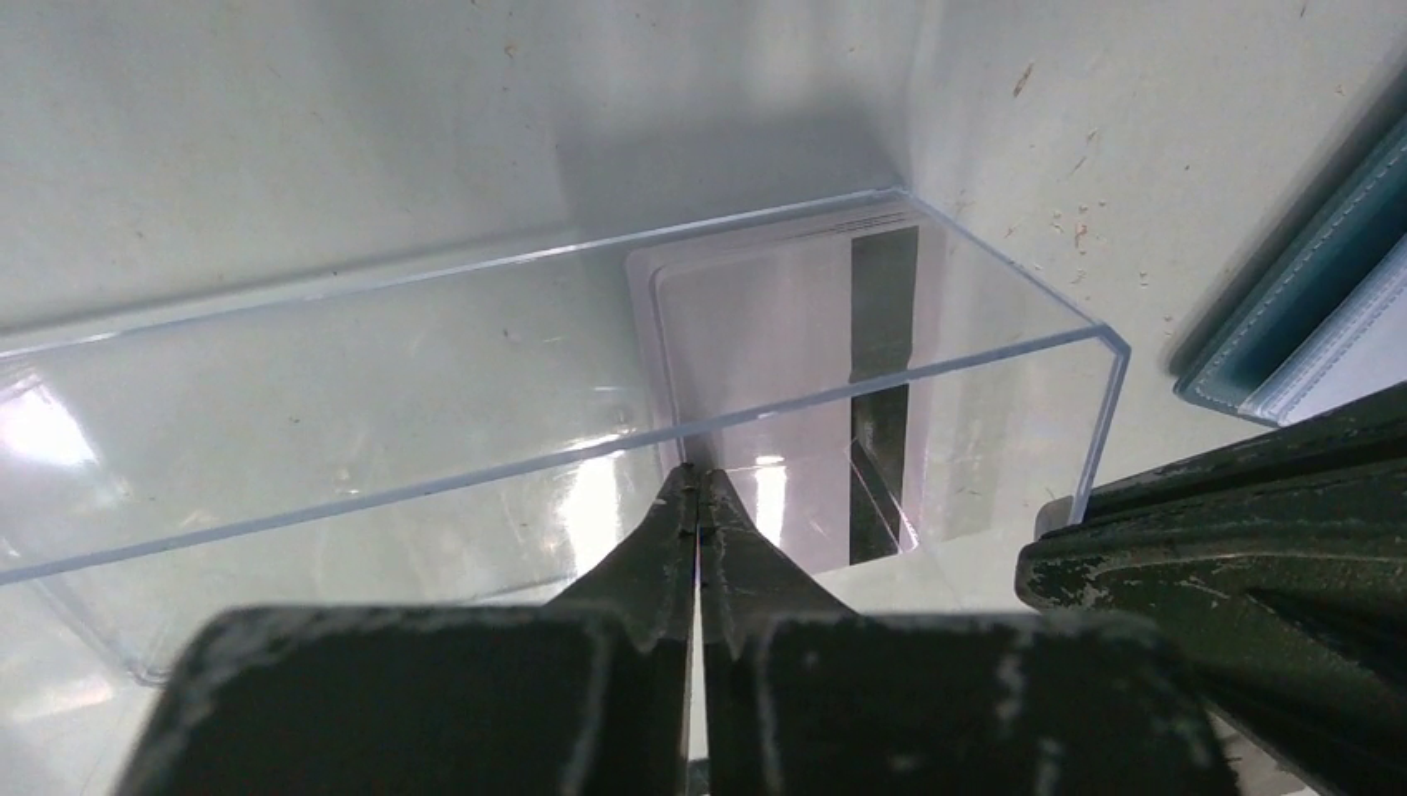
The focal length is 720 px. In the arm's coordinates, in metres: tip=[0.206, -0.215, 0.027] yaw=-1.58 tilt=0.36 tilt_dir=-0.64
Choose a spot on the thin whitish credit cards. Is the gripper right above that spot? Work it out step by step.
Thin whitish credit cards: at (767, 373)
Going straight down, the gripper lands at: (683, 438)
Error right in the image ≈ 0.014 m
Error up in the image ≈ 0.025 m
Image right, in the arm's axes = (cos(yaw), sin(yaw)) = (cos(-1.58), sin(-1.58)) = (-0.009, -1.000)
Image up, in the arm's axes = (-sin(yaw), cos(yaw)) = (1.000, -0.009)
Move = error right × image right + error up × image up = 0.014 × (-0.009, -1.000) + 0.025 × (1.000, -0.009) = (0.025, -0.014) m
Target = tip + move = (0.206, -0.215) + (0.025, -0.014) = (0.231, -0.229) m
Distance to move = √(0.025² + (-0.014)²) = 0.029 m
Lined up (within 0.02 m)? 0.029 ≥ 0.02, so no
